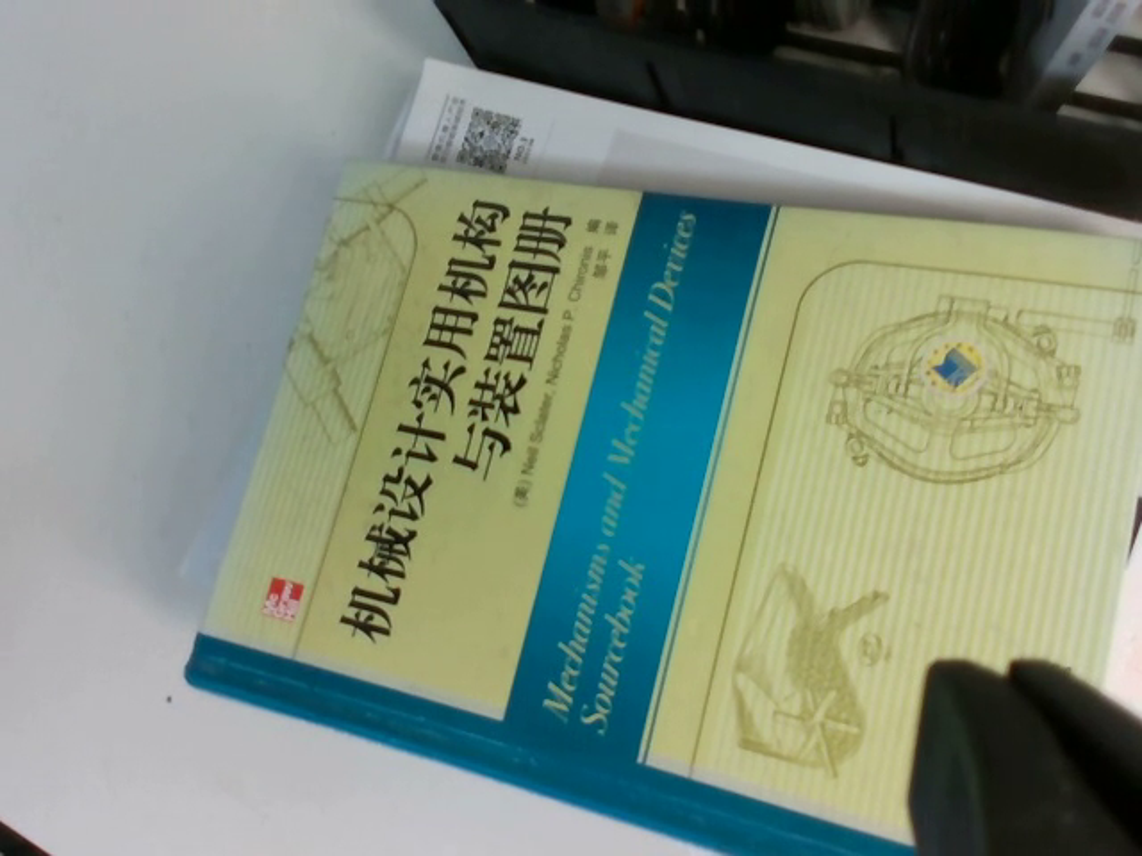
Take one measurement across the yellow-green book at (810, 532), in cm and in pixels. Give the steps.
Physical size ≈ 26.6 cm
Edges: (252, 476), (1124, 564)
Size in pixels = √((1124 − 252)² + (564 − 476)²) = 876 px
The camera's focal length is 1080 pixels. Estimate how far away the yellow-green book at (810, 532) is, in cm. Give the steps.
Distance from the camera = focal length × physical size ÷ size in pixels = 1080 × 26.6 ÷ 876 = 32.8 cm
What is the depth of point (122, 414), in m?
0.467
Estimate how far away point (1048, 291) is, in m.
0.312
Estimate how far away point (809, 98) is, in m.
0.341
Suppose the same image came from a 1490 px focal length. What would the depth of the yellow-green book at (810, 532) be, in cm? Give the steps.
Distance from the camera = focal length × physical size ÷ size in pixels = 1490 × 26.6 ÷ 876 = 45.2 cm
